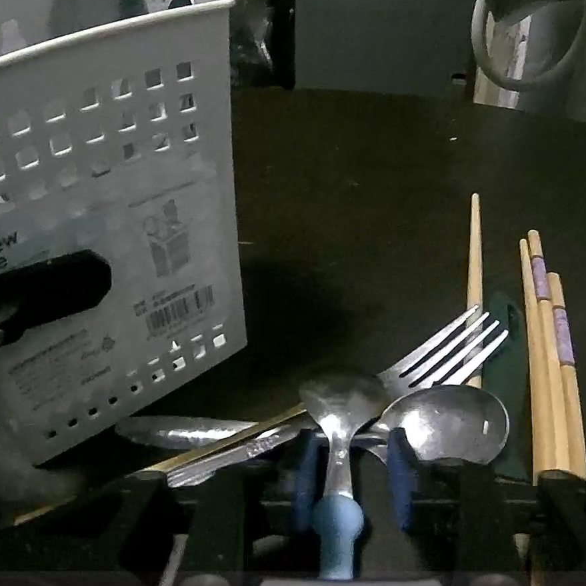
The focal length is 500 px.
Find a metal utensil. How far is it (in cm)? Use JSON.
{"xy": [464, 423], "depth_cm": 15.5}
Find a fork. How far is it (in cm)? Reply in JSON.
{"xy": [435, 363], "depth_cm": 19.7}
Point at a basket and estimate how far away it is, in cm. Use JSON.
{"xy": [27, 146], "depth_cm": 9.8}
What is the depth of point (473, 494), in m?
0.084
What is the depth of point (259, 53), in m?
1.460
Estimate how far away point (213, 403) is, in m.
0.187
